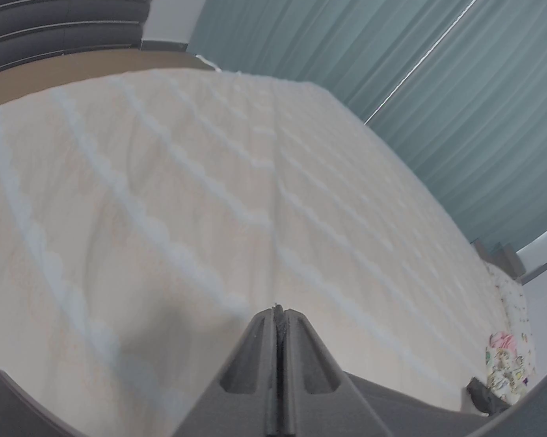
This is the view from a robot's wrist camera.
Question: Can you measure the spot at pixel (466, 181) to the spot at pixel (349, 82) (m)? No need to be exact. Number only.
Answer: 1.06

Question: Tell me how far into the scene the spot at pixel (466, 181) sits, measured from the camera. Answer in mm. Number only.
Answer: 1063

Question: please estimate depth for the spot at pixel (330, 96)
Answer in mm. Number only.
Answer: 888

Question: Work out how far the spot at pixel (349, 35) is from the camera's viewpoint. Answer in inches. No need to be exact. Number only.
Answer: 38

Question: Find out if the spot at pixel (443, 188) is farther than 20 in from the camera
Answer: Yes

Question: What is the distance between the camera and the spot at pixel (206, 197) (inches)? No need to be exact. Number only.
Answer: 7

